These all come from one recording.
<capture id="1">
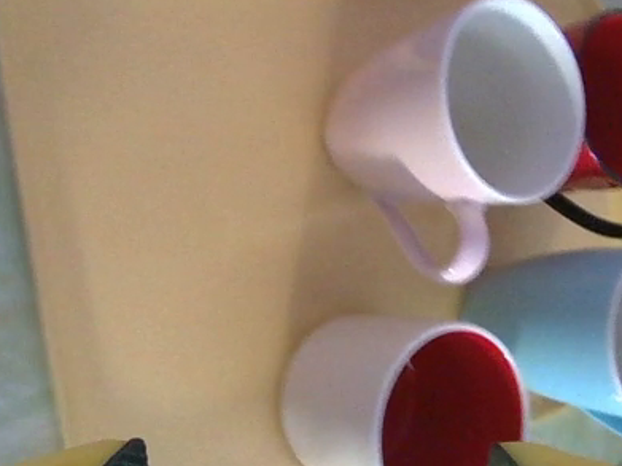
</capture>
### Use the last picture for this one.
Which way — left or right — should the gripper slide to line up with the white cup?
right

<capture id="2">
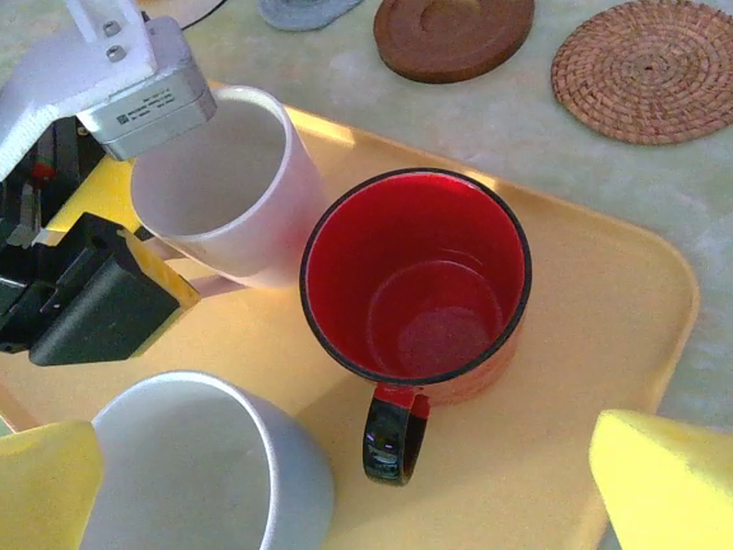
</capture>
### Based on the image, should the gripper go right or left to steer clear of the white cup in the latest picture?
right

